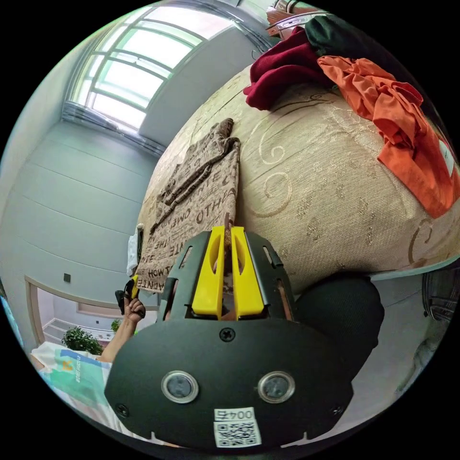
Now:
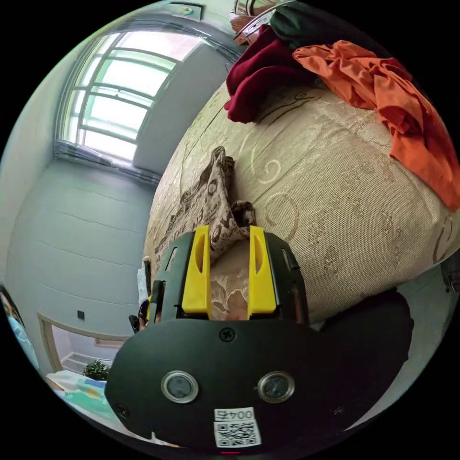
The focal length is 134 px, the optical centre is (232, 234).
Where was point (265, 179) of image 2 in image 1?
[269, 161]
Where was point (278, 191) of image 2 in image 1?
[278, 171]
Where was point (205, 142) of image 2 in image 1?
[218, 120]
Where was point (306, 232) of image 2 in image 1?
[296, 205]
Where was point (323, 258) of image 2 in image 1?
[306, 227]
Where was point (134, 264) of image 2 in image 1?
[127, 231]
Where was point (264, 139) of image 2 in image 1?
[275, 127]
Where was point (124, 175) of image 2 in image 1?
[129, 142]
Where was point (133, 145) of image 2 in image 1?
[142, 114]
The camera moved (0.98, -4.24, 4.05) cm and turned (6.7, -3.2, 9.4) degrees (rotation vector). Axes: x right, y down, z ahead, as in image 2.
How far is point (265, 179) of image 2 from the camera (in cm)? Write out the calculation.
In image 1: (269, 161)
Lens distortion: too large to triangulate
Depth by eye ≈ 27.1 cm
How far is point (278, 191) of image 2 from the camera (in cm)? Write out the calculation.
In image 1: (278, 171)
Lens distortion: too large to triangulate
Depth by eye ≈ 23.7 cm
